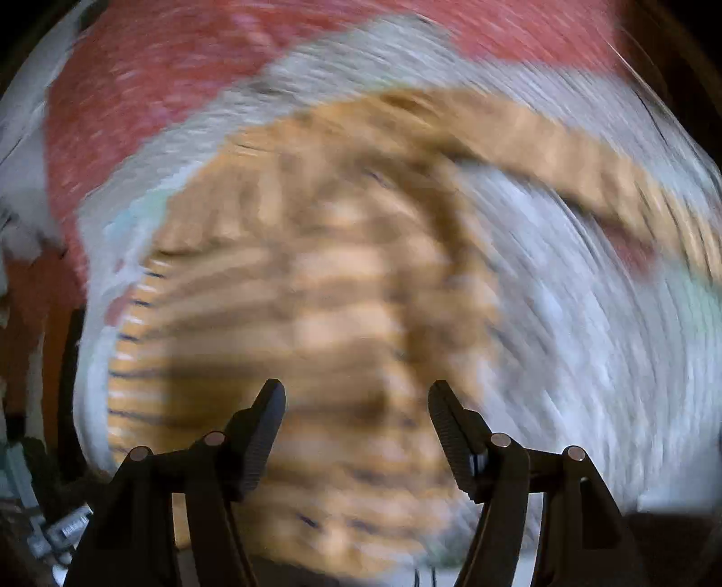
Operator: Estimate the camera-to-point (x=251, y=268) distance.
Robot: 8.1 inches
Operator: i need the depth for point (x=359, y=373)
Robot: 6.2 inches
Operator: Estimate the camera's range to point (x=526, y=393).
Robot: 5.1 inches
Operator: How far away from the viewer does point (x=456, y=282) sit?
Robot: 6.3 inches
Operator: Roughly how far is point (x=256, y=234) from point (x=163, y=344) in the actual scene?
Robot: 5.3 inches
